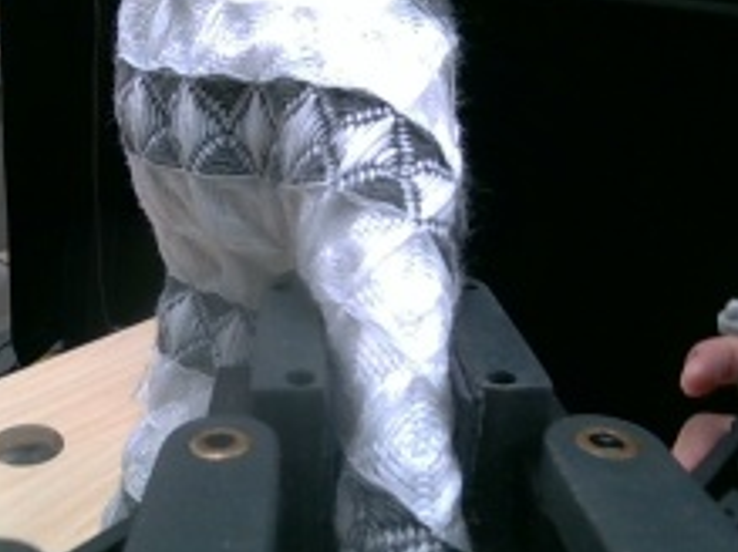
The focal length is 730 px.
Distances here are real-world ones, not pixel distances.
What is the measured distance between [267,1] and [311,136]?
0.067 feet

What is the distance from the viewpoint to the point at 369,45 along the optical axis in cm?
9.5

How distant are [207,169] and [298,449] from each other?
44 millimetres

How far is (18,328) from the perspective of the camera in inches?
60.47

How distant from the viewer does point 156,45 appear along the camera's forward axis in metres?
0.106

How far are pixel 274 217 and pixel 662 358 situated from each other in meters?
1.179

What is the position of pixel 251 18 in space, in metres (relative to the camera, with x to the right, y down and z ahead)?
(-0.016, -0.034, 0.097)

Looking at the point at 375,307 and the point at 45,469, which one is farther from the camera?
the point at 45,469

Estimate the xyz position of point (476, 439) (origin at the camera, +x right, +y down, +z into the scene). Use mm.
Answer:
(12, 18, 83)

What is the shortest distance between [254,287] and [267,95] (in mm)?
33

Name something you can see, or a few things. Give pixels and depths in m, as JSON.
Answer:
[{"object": "cloth", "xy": [291, 132], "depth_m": 0.093}]

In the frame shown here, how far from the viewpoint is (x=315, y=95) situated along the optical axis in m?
0.093

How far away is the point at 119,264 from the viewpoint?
5.140ft

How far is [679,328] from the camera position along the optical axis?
1156 millimetres

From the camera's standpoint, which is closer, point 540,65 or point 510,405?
point 510,405

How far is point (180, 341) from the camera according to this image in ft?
0.429

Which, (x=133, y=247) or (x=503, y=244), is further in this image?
(x=133, y=247)

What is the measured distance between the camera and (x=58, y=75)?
138.8 centimetres
